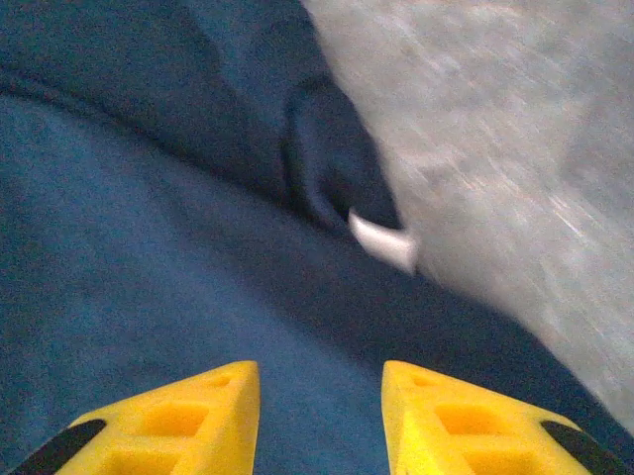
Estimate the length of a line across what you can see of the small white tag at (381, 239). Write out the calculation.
Actual size ≈ 3.1 cm
Edge pixels: (350, 226), (417, 255)
Size in the image = sqrt((417 - 350)^2 + (255 - 226)^2) = 73 px
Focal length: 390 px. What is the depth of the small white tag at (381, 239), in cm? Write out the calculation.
Depth = focal length * actual size / size in the image = 390 * 3.1 / 73 = 16.6 cm
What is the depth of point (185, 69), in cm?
18.0
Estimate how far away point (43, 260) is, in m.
0.204
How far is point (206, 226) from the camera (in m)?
0.171
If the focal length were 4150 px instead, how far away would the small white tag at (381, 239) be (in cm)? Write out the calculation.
Depth = focal length * actual size / size in the image = 4150 * 3.1 / 73 = 176.2 cm
